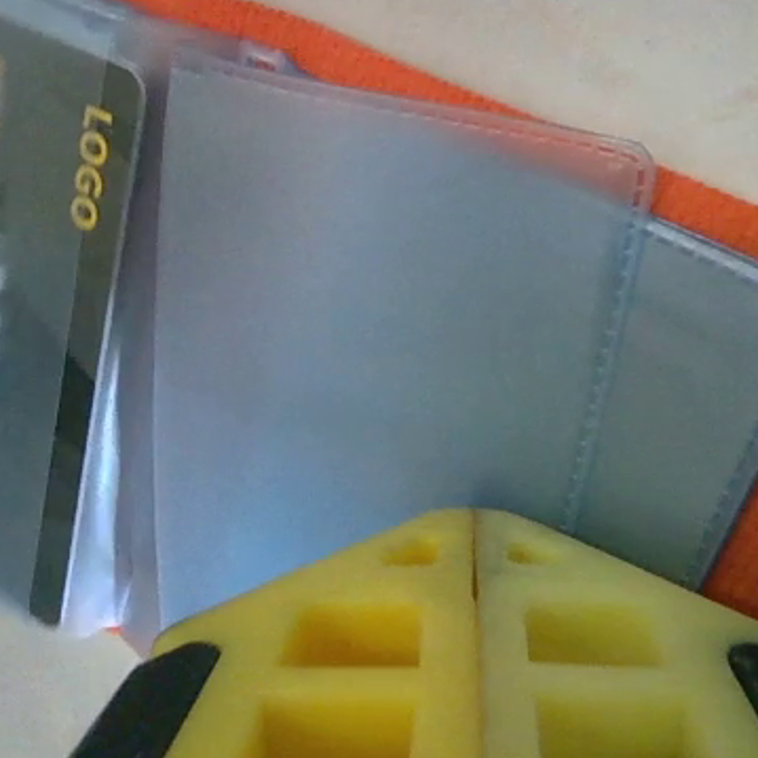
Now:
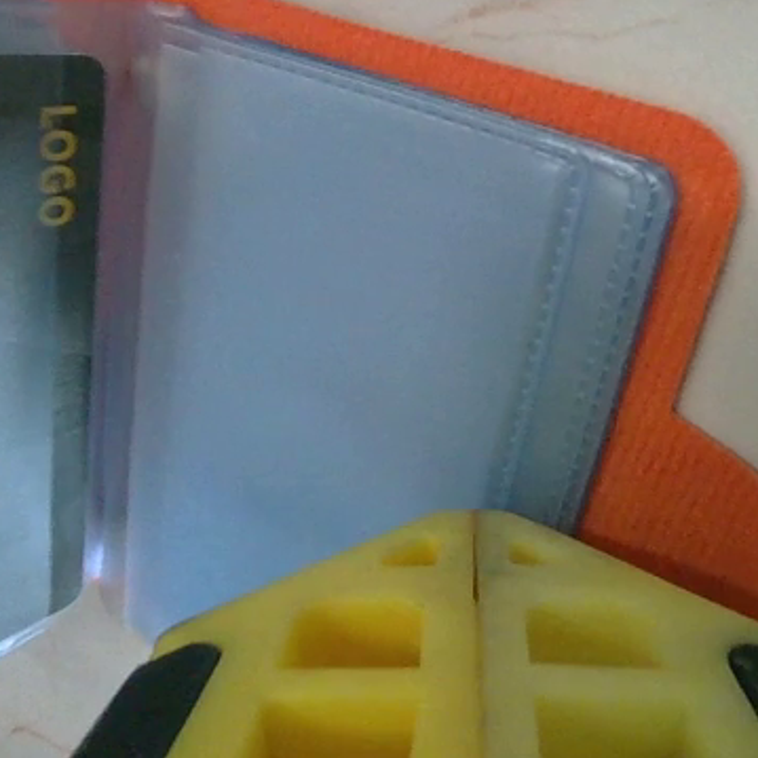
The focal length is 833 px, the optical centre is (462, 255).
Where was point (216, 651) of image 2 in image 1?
on the gripper
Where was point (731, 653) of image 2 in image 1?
on the gripper
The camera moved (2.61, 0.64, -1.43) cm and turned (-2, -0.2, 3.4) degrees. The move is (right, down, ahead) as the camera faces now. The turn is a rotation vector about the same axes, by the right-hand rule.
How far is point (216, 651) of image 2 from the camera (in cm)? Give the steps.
In image 1: it moves with the camera, so can't triangulate
Depth by eye ≈ 6.3 cm
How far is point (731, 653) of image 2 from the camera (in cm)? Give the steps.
In image 1: it moves with the camera, so can't triangulate
Depth by eye ≈ 6.3 cm
